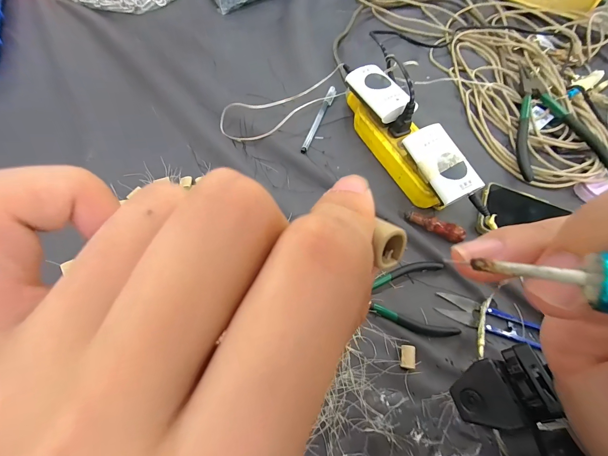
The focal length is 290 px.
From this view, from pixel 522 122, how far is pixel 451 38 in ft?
0.72

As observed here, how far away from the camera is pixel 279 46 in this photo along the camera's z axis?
503 millimetres

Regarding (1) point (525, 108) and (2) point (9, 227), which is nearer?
(2) point (9, 227)

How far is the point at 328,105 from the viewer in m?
0.44

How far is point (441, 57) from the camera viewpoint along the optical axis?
0.52 meters

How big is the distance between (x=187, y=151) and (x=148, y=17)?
1.073 ft

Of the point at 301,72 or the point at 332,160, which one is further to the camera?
the point at 301,72

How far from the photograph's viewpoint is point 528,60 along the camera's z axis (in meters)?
0.48

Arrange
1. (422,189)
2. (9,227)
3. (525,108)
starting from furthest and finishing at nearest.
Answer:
(525,108)
(422,189)
(9,227)

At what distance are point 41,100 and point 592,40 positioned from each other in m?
0.89

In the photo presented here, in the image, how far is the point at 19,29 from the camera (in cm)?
49.9

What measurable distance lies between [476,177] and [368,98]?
163 mm

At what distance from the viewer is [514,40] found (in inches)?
20.13

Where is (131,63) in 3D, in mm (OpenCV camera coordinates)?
(-276, -265, 470)

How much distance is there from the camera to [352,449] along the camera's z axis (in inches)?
9.79

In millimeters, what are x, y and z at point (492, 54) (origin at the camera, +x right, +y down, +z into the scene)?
(325, -300, 505)

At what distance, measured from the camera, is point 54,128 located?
40.3cm

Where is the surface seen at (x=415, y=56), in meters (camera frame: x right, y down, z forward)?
(0.197, -0.303, 0.515)

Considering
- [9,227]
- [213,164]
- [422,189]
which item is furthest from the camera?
[213,164]

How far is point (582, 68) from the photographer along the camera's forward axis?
1.632 ft

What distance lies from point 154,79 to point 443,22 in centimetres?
53.2

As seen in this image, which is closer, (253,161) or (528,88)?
(253,161)

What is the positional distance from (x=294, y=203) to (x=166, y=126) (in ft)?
0.72
